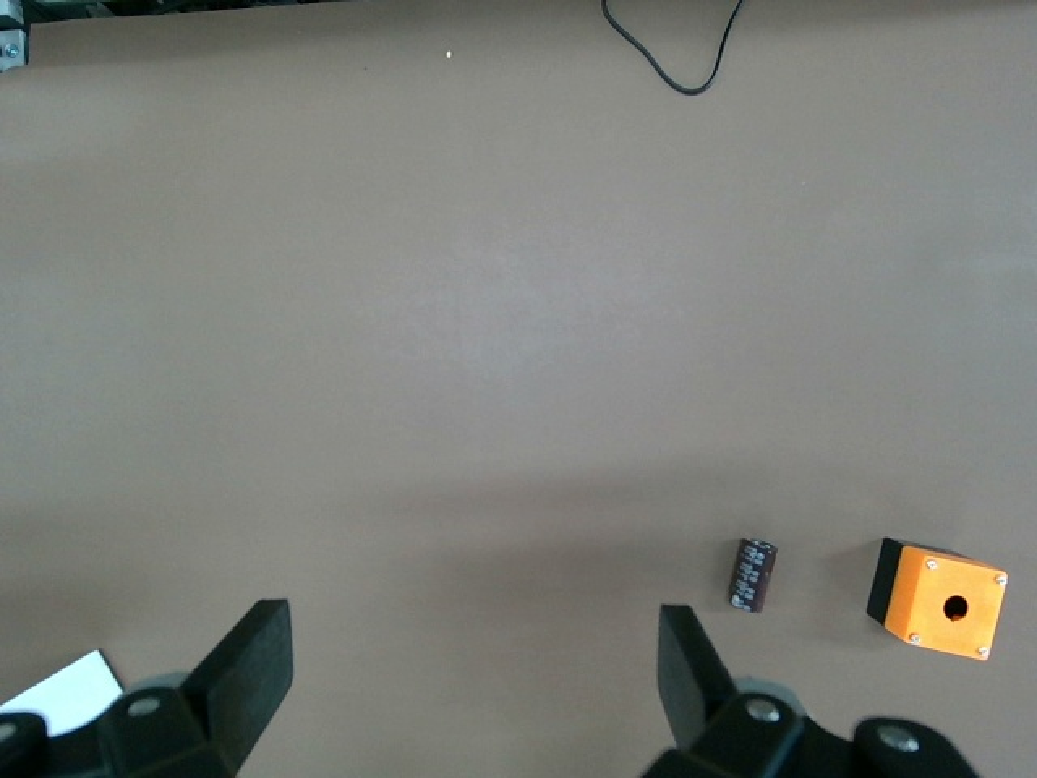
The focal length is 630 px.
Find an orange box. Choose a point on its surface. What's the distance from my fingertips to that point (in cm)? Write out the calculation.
Where the fingertips would meet: pixel (481, 619), depth ~ 16.4 cm
Orange box: pixel (940, 600), depth ~ 52.2 cm
Forward = object depth - fingertip depth = 52.2 - 16.4 = 35.8 cm
Right of the fingertips ~ 36.2 cm
Down from the fingertips ~ 11.6 cm
Total distance = sqrt(forward**2 + right**2 + down**2) = sqrt(35.8**2 + 36.2**2 + 11.6**2) = 52.2 cm
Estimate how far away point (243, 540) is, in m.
0.605
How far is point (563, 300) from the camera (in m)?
0.588
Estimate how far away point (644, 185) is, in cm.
58.2
